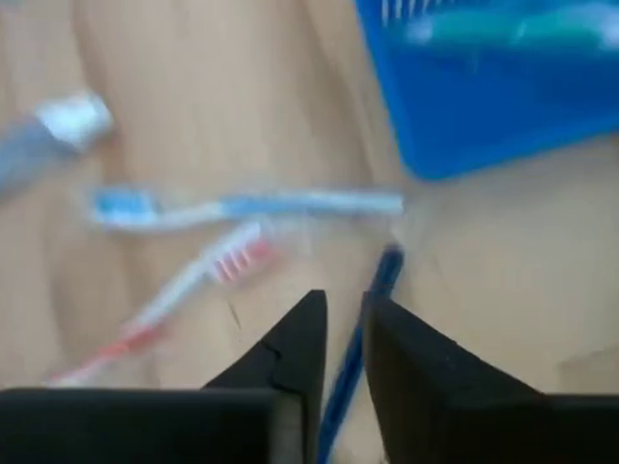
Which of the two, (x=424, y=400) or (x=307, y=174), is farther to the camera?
(x=307, y=174)

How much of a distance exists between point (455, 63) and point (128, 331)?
0.708ft

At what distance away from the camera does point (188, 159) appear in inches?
8.95

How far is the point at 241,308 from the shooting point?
0.208m

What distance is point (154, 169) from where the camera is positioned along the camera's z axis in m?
0.230

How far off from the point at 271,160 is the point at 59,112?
11.4 cm

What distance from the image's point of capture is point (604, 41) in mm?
164

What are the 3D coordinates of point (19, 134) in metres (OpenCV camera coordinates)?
(-0.154, -0.052, 0.222)

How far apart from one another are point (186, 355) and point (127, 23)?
19.7 centimetres

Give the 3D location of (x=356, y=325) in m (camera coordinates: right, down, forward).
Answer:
(0.022, 0.044, 0.197)

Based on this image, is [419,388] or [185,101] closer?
[419,388]

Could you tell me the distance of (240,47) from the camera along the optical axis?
0.770ft

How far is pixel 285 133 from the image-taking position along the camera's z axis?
0.725 ft

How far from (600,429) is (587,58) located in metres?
0.224

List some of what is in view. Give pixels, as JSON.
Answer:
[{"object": "razor handle", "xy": [356, 348]}]

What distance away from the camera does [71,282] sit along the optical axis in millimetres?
225

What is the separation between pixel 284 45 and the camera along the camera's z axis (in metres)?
0.230

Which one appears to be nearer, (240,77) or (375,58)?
(375,58)
